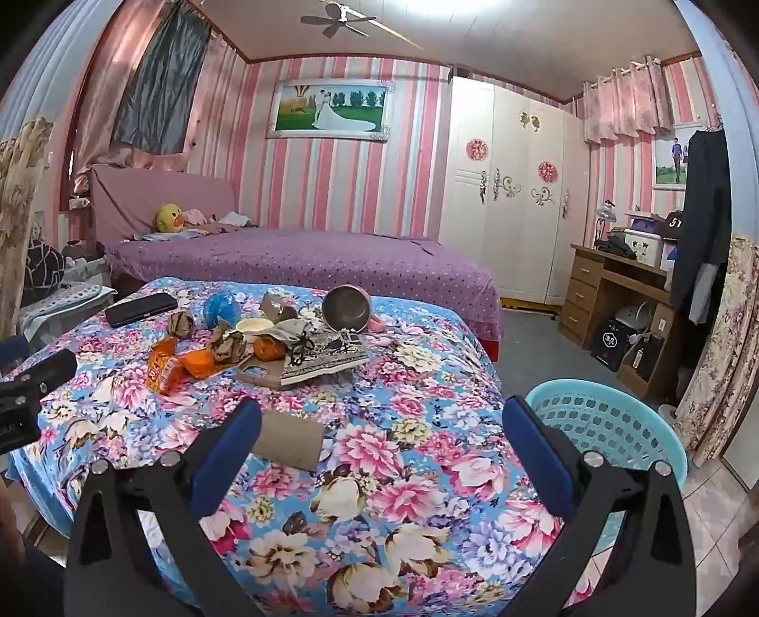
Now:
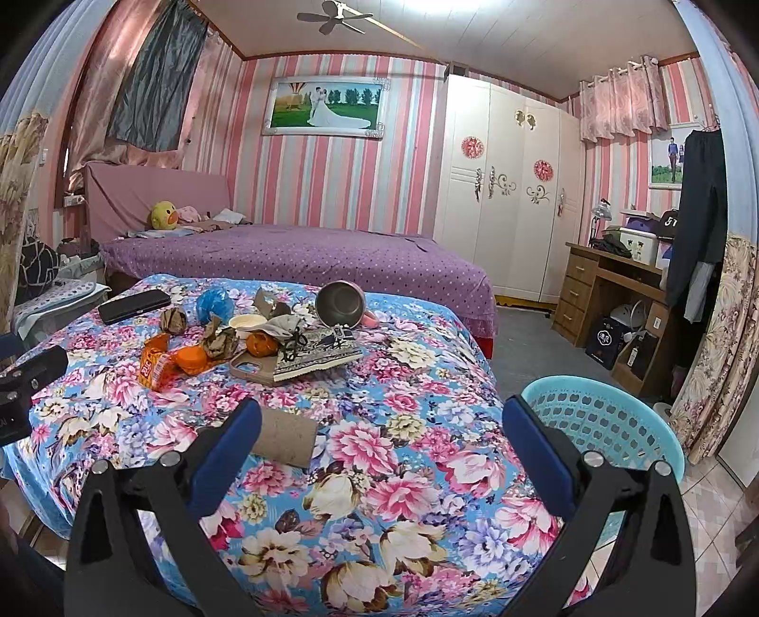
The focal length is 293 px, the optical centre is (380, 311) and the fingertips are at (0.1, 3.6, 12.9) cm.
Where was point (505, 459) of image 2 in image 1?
[509, 463]
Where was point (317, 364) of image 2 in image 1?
[324, 368]
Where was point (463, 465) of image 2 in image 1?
[468, 469]
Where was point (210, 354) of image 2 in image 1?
[218, 358]
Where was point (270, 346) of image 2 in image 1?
[277, 350]
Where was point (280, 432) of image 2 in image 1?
[287, 435]
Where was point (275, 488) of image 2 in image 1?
[282, 491]
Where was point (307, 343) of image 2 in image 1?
[314, 347]
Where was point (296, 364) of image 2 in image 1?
[303, 368]
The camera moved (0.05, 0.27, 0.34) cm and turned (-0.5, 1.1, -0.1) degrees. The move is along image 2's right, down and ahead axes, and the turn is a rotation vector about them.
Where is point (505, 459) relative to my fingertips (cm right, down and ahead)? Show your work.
In image 1: (509, 463)
Lens distortion: too large to triangulate
Depth by eye ≈ 21.7 cm
Right of the camera ≈ 11.1 cm
Down from the camera ≈ 13.0 cm
From the fingertips = (right, down, depth) - fingertips = (11.1, 13.0, 21.7) - (0.1, 3.6, 12.9) = (11.0, 9.4, 8.8) cm
Is that point where the fingertips would close? no
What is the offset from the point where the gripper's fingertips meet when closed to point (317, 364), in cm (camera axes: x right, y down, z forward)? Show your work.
In image 1: (324, 368)
Lens distortion: small
With the camera's turn undone = (324, 368) rotated by (0.5, -1.1, 0.1) degrees = (318, 365)
Shift in x = 318 - 317 = 1 px, too small to triangulate
Depth by eye ≈ 29.8 cm
Right of the camera = (x - centre x) * depth / focal length = (317 - 380) * 29.8 / 293 = -6.4 cm
Down from the camera = (y - centre y) * depth / focal length = (364 - 311) * 29.8 / 293 = 5.4 cm
From the fingertips = (right, down, depth) - fingertips = (-6.4, 5.4, 29.8) - (0.1, 3.6, 12.9) = (-6.5, 1.8, 16.9) cm
Is that point where the fingertips would close? no
